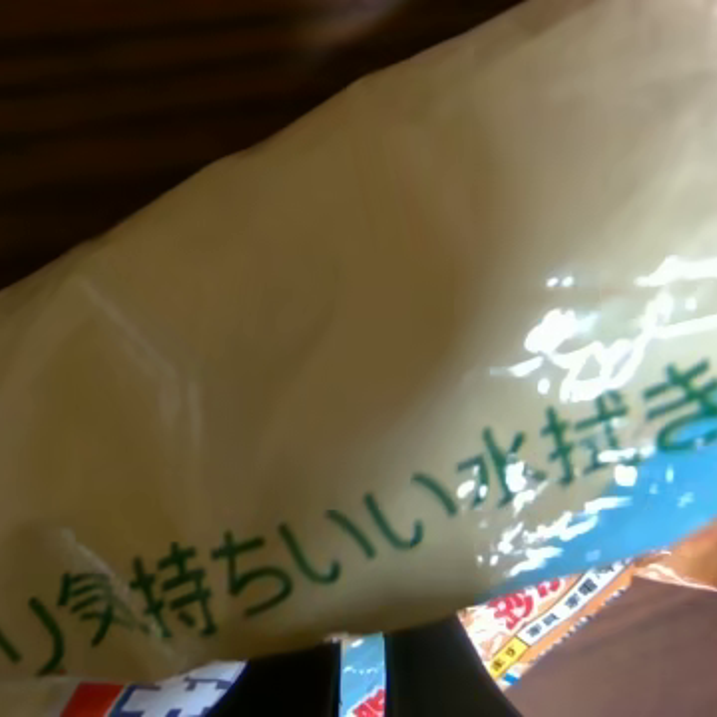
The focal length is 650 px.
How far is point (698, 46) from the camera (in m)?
0.07
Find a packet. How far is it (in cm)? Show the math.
Pixel: (542, 319)
Opposite edges: (283, 132), (425, 619)
Size in pixels = sqrt((425 - 283)**2 + (619 - 132)**2) = 507 px
Actual size ~ 5.7 cm
Distance from the camera = focal length * actual size / size in pixels = 650 * 5.7 / 507 = 7.3 cm
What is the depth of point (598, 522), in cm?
8.0
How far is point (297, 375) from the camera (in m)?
0.07
